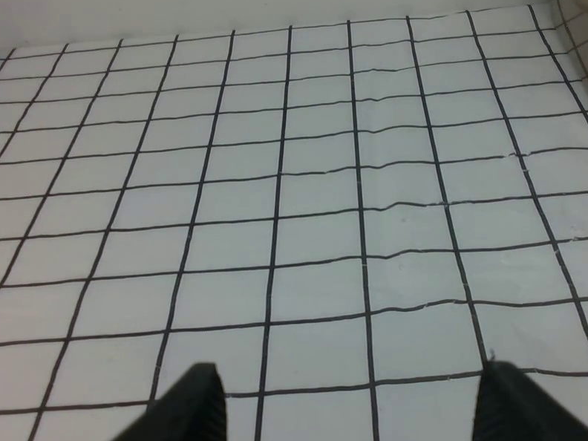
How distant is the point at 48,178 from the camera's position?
422mm

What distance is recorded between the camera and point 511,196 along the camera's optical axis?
1.167 feet

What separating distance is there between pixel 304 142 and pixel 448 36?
0.168 metres

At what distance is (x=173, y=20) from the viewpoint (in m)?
0.561

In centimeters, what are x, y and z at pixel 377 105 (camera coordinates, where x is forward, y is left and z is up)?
(44.4, -5.5, 7.6)

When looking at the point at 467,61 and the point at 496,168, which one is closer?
the point at 496,168

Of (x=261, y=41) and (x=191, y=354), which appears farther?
(x=261, y=41)

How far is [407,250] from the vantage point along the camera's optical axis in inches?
13.12

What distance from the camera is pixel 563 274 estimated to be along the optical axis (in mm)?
307

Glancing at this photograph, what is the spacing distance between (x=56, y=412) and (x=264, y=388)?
8.7 cm

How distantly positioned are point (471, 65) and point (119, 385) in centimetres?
32.4

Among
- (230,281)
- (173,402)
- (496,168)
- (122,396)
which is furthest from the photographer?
(496,168)

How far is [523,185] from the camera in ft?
1.185

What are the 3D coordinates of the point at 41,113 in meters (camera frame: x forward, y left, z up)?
(0.486, 0.176, 0.074)

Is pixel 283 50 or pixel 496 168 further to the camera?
pixel 283 50

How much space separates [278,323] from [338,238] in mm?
63

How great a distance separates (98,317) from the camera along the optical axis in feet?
1.067

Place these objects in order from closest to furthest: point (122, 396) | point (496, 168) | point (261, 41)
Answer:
point (122, 396)
point (496, 168)
point (261, 41)

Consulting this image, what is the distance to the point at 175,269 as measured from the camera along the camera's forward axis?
1.132 feet

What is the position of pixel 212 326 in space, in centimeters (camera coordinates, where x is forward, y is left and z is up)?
(31.2, 3.8, -4.9)

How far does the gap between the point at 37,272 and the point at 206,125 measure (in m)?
0.151

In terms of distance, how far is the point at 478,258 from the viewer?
12.68 inches

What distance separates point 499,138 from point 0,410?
0.299 metres
